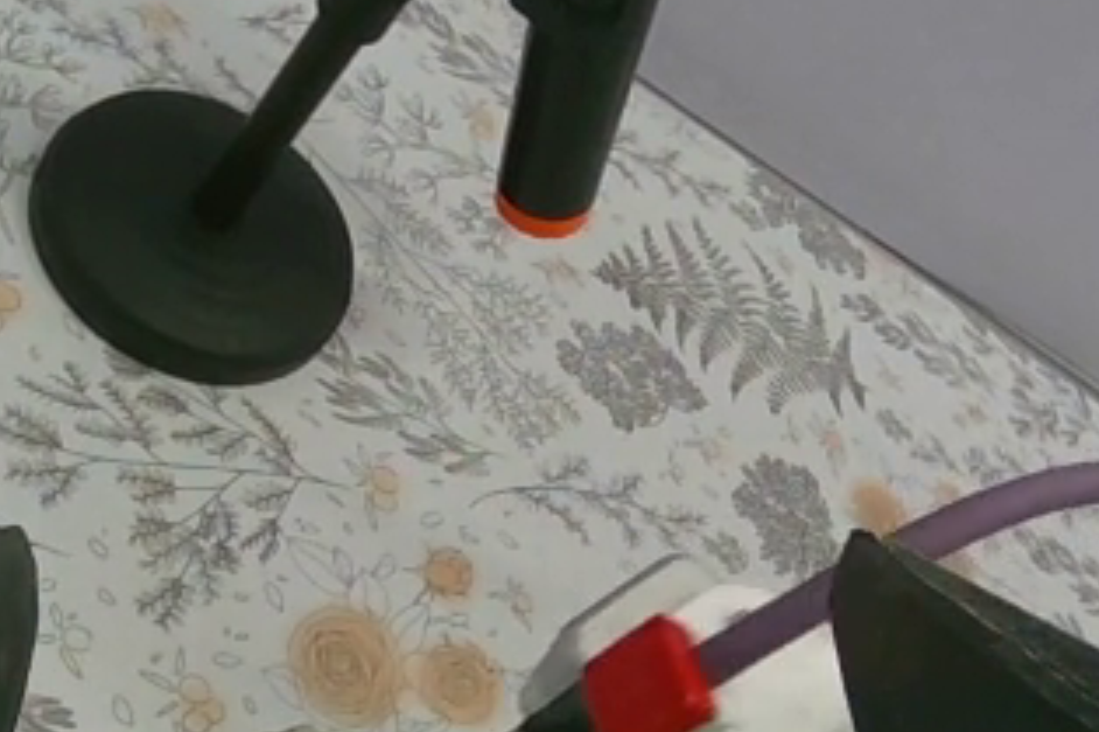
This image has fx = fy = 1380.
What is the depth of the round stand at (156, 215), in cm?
45.6
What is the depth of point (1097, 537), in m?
0.694
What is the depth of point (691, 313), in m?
0.609
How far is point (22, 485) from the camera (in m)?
0.399
